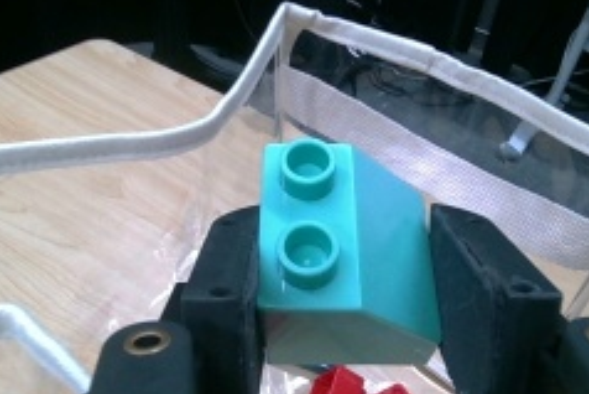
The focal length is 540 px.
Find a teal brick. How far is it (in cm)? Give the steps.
Position in the image: (342, 251)
Edges: (348, 144), (348, 363)
Apparent span = 363 - 144 = 219 px
True span ≈ 4.0 cm
Depth = focal length × true span / apparent span = 540 × 4.0 / 219 = 9.9 cm
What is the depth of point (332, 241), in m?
0.087
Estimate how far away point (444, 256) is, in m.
0.094
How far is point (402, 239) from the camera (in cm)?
9.9
